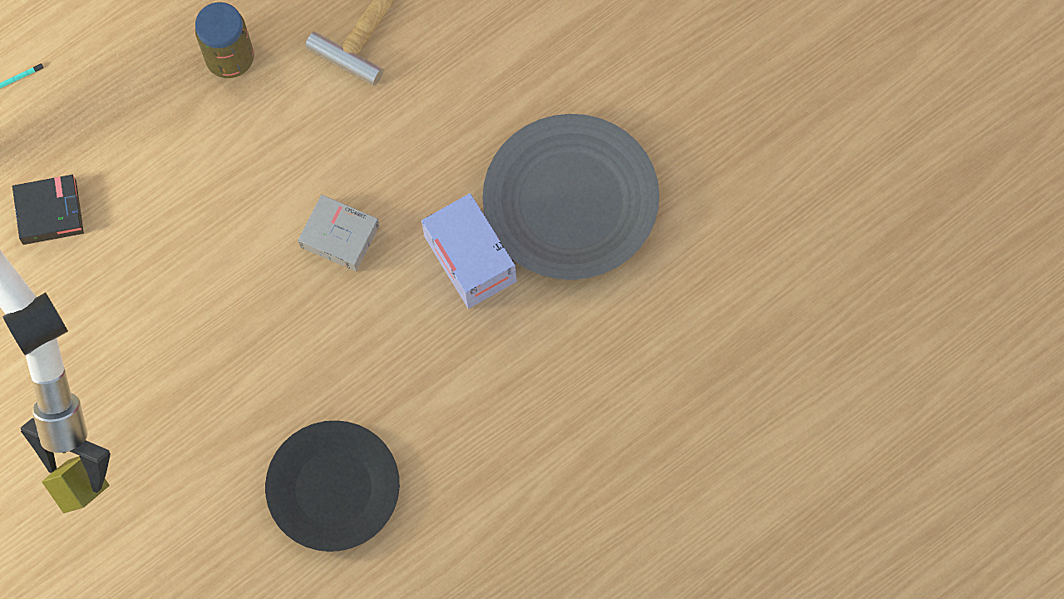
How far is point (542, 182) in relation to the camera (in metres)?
3.608

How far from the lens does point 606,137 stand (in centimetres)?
361.4

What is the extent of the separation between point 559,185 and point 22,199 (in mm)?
723

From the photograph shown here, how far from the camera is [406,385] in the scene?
11.577ft

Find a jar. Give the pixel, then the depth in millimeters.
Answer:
(224,40), 3566 millimeters

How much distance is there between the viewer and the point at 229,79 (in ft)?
12.050

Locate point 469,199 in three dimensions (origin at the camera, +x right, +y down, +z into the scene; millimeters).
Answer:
(-83, -132, 3535)

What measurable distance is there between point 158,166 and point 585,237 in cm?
59.0

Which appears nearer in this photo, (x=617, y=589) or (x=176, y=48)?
(x=617, y=589)

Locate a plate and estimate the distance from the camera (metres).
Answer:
(332, 486), 3.485 metres

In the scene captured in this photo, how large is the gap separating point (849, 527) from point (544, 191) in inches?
23.97

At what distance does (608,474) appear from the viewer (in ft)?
11.428

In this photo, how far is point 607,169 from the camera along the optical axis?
3.612 meters

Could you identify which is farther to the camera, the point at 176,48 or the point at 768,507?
the point at 176,48

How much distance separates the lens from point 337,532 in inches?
136.23

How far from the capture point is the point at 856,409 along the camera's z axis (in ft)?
11.487

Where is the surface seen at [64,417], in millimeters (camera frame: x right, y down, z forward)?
(-554, 139, 3170)

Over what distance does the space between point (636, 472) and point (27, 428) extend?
78.9 cm
